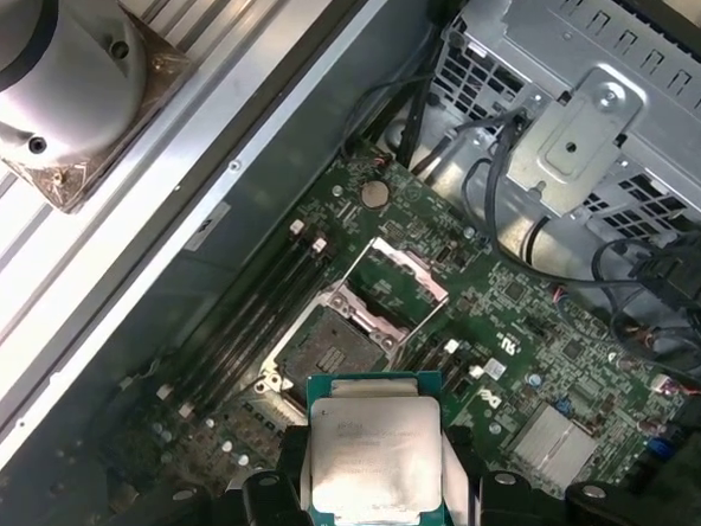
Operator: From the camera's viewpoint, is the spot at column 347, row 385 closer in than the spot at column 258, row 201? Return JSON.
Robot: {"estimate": true}
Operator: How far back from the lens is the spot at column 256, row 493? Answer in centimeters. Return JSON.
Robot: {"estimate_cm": 10.4}
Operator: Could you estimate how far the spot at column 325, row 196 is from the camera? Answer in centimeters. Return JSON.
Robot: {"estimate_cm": 34.7}
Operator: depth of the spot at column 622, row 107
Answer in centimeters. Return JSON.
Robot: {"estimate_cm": 26.5}
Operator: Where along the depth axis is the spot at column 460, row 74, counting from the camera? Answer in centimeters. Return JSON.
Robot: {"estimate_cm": 31.2}
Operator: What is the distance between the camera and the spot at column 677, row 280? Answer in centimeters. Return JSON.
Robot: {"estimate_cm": 26.4}
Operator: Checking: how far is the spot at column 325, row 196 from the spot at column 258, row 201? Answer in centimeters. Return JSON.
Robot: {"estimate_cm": 8.1}
